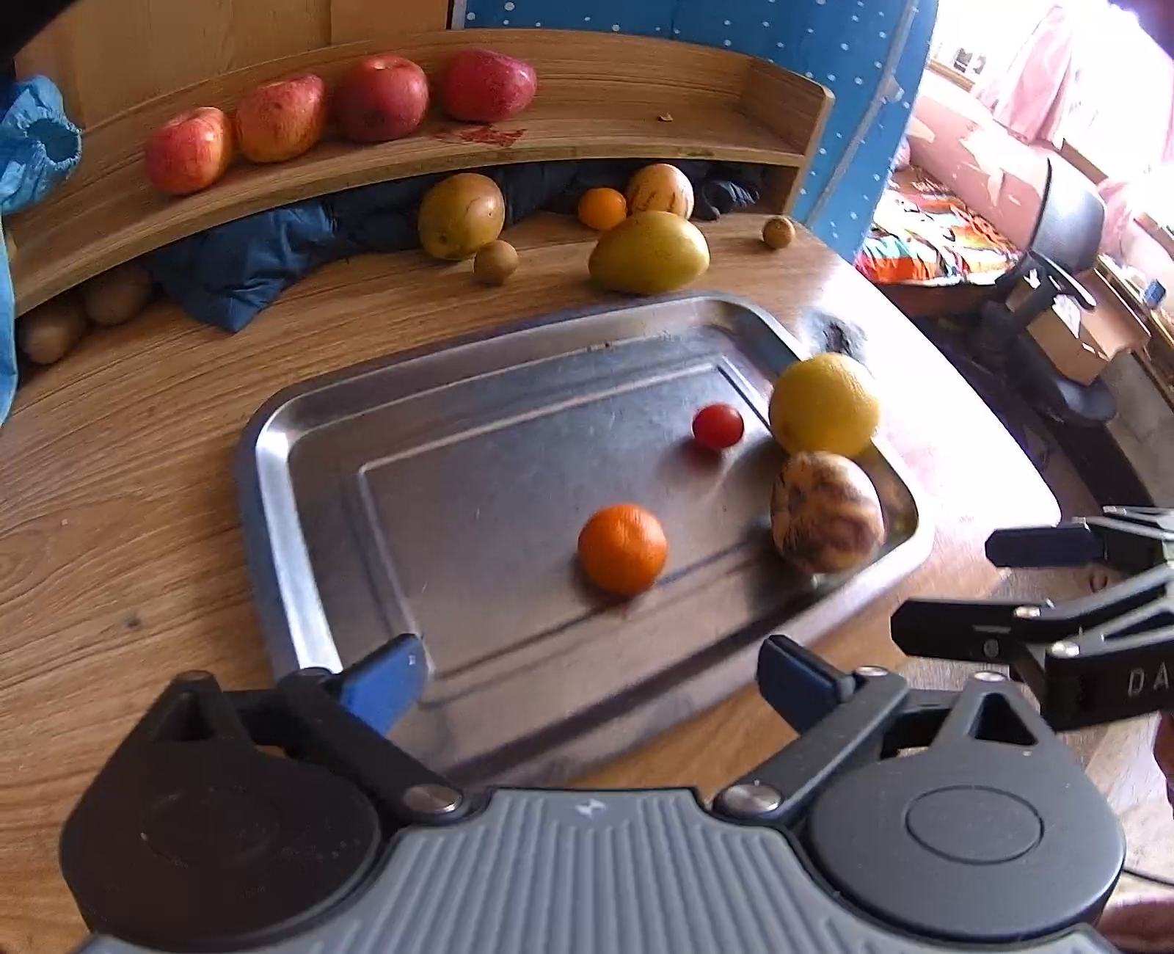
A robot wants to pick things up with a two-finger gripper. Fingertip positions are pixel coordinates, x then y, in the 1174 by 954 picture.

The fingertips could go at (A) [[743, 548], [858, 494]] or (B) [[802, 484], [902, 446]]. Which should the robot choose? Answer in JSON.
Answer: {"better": "A", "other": "finger_hits_object"}

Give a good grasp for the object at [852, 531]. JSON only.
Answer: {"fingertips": [[756, 443], [894, 586]]}

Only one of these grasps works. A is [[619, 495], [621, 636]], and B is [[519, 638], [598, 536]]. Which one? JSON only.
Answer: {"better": "A", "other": "finger_hits_object"}

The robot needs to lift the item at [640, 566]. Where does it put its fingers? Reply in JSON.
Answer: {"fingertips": [[552, 534], [682, 587]]}

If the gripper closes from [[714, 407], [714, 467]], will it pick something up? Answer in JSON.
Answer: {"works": true}

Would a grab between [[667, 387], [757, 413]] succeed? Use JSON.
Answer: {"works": false, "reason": "misses"}

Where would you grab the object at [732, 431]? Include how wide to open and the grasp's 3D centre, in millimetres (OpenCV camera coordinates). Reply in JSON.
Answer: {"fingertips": [[679, 458], [746, 415]], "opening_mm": 52, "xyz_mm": [60, -35, 258]}

